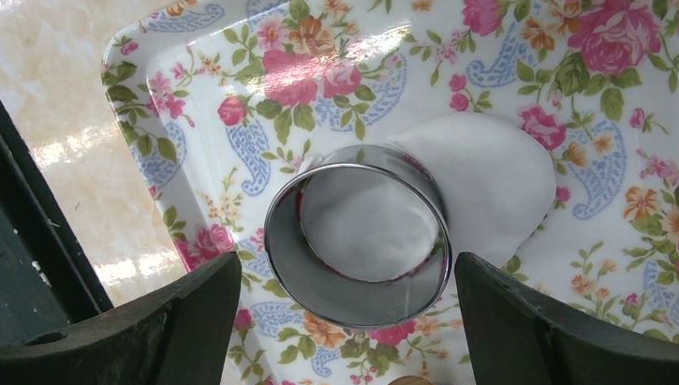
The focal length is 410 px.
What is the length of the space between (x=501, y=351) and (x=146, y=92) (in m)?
0.182

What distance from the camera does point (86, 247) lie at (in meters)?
0.230

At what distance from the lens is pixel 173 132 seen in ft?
0.645

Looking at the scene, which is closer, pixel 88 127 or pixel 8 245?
pixel 88 127

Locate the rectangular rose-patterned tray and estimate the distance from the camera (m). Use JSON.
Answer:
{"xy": [617, 73], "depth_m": 0.146}

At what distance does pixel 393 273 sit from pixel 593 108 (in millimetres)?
103

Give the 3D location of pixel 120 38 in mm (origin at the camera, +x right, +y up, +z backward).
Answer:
(-97, 68, -185)

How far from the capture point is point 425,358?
0.202m

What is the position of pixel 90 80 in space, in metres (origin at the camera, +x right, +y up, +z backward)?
(-0.118, 0.053, -0.198)

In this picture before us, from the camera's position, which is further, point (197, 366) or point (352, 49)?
point (352, 49)

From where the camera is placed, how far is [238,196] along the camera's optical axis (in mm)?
199

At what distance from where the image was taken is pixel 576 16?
0.144 metres

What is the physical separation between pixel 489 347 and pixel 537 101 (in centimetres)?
9.7

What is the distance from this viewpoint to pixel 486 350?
112 mm

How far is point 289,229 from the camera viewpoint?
169 millimetres

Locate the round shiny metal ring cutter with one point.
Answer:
(355, 303)

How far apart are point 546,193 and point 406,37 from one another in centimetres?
8.5

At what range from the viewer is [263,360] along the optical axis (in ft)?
0.750

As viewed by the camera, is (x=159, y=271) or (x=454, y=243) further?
(x=159, y=271)
